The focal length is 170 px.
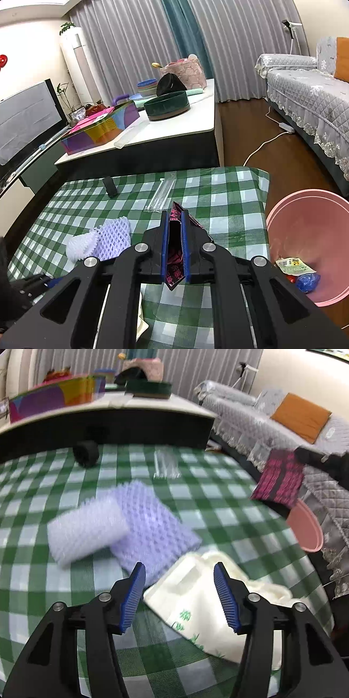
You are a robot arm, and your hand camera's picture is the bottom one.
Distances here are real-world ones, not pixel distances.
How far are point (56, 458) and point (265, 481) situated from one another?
394 millimetres

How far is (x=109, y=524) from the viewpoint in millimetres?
154

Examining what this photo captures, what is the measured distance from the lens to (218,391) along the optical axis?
127.3 centimetres

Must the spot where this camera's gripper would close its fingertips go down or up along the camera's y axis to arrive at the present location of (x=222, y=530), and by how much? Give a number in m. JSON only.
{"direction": "up", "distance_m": 0.027}

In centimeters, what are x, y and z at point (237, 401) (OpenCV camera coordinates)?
(68.6, -136.5, 137.3)

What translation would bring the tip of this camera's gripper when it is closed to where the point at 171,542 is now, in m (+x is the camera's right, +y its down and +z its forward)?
(-0.008, -0.015, 0.054)

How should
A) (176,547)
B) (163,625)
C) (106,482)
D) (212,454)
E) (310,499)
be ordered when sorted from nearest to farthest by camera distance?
(163,625) < (176,547) < (106,482) < (212,454) < (310,499)

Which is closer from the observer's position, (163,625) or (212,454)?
(163,625)

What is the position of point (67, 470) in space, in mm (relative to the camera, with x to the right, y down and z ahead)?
(-204, -101, 255)

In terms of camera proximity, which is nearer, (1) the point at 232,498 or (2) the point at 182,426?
(1) the point at 232,498

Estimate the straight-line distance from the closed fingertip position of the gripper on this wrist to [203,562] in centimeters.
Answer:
5.2

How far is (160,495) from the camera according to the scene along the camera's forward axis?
0.247 meters

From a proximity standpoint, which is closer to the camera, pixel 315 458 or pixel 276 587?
pixel 315 458

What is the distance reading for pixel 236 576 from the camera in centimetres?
17.4

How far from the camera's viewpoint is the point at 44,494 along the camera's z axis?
205 millimetres

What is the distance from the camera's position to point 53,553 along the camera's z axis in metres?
0.132

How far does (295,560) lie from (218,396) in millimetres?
1786

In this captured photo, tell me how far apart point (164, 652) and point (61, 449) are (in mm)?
418

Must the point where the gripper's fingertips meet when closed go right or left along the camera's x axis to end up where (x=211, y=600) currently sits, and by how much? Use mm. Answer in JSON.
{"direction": "right", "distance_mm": 31}

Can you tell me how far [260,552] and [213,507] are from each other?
10.0cm

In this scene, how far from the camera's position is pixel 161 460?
32.0 cm

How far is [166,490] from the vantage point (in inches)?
10.16

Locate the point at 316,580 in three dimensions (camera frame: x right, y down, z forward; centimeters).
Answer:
(23.7, 9.6, 18.7)

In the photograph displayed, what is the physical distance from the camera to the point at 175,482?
0.277 m

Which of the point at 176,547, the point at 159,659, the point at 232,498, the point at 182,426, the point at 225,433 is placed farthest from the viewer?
the point at 225,433

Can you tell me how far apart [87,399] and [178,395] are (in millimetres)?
1995

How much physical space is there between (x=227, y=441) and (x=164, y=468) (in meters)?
1.007
